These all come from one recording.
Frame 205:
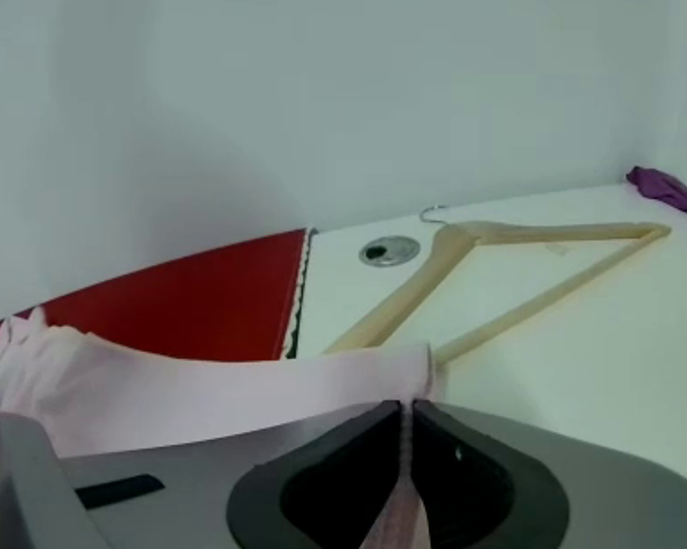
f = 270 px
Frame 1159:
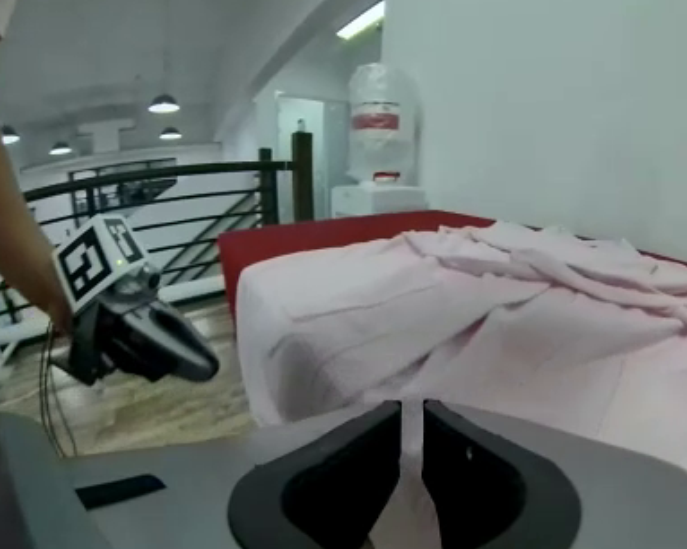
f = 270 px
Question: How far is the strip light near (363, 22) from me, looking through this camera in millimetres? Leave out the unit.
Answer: 2660

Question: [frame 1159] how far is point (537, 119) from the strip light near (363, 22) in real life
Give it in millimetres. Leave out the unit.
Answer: 3407

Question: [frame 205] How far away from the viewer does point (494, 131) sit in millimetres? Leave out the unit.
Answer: 325

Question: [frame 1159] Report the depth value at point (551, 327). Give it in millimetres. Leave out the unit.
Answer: 193

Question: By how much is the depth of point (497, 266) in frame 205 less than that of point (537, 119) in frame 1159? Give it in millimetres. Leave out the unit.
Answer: 383

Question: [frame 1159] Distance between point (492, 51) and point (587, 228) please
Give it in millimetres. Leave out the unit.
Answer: 668

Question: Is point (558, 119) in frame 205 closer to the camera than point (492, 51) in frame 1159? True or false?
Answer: true

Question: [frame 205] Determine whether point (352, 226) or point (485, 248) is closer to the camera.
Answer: point (485, 248)

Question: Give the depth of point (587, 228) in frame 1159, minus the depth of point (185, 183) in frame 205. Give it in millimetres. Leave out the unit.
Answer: 174

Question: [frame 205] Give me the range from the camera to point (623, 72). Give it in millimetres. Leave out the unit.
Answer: 240

